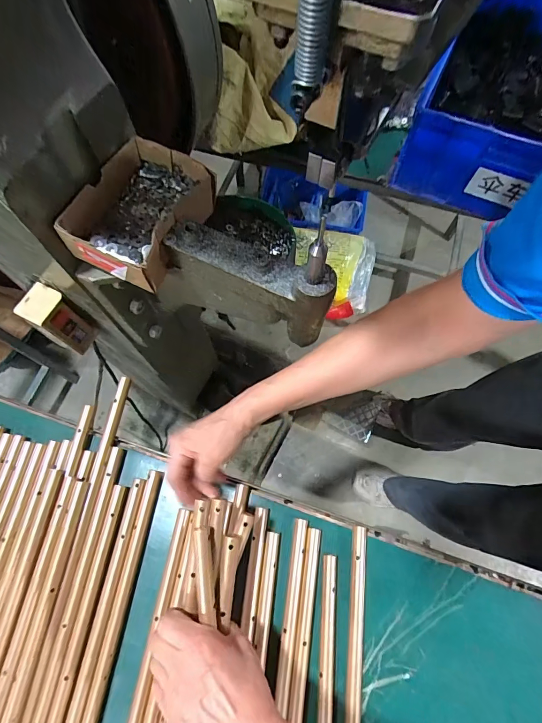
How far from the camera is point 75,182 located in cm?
36.3

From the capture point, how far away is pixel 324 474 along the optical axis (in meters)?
1.203

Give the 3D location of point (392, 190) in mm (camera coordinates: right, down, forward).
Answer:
(221, -311, 681)

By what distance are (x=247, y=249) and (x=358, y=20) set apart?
0.849 feet

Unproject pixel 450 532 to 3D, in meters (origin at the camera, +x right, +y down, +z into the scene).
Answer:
(0.426, 0.406, 0.887)

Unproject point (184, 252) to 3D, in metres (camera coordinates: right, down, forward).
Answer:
(-0.087, -0.110, 0.378)

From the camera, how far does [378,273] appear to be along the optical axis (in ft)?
4.755

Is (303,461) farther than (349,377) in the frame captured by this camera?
Yes

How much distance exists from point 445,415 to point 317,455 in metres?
0.528

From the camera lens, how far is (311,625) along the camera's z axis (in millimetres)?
423

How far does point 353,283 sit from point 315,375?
99.2cm

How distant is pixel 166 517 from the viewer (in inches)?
18.84

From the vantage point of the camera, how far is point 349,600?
445mm

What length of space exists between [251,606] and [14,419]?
394mm

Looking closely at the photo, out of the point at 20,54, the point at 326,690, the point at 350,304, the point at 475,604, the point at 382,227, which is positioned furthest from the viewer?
the point at 382,227

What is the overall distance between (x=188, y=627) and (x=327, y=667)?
18.5cm

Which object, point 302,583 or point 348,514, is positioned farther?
point 348,514

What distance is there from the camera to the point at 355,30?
12.5 cm

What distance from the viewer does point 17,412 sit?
519mm

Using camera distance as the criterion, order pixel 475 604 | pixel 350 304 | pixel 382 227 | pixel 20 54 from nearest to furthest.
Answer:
pixel 20 54 → pixel 475 604 → pixel 350 304 → pixel 382 227

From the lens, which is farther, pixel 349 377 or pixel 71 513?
pixel 71 513

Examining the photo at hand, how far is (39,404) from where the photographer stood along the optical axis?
4.045 ft

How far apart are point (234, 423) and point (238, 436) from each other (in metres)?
0.015
